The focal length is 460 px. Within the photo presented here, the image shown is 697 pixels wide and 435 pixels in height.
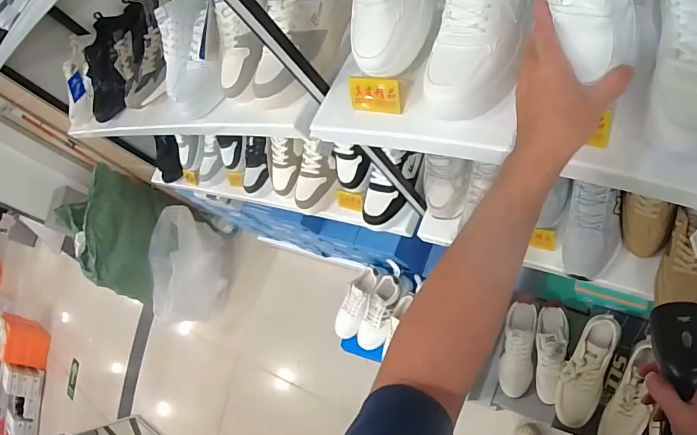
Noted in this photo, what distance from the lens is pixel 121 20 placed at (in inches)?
35.78

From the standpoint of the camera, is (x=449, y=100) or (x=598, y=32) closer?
(x=598, y=32)

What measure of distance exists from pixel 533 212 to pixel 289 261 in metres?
1.75

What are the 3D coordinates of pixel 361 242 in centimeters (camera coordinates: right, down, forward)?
(4.0, 7.8, 143.8)

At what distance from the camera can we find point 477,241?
0.36 metres

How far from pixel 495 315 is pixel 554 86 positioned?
0.21 m

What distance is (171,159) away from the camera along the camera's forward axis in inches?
56.14

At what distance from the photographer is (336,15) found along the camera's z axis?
2.133 feet

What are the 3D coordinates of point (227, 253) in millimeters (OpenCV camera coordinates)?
(-608, 153, 2248)

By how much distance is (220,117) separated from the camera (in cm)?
75.2

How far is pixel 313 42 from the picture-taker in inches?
25.07

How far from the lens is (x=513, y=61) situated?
0.47m

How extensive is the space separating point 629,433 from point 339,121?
84.6cm

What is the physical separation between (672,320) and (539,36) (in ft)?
1.00

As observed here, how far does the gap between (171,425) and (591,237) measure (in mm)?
2250

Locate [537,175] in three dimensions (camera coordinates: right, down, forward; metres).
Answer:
(0.154, -0.039, 0.362)

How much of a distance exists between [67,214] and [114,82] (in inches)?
51.04

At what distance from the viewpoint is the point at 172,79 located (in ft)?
2.63

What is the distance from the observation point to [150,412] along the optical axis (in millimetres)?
2283
